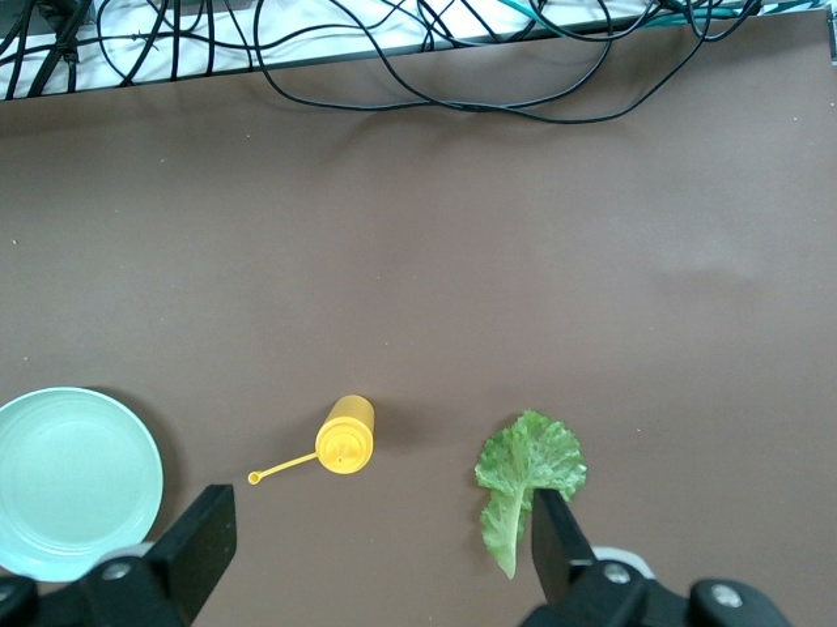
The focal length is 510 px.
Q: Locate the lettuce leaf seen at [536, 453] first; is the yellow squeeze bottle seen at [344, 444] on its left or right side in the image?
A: left
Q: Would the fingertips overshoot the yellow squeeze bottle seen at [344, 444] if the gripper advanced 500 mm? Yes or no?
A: yes
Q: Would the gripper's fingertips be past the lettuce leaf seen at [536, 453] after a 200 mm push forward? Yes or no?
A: no
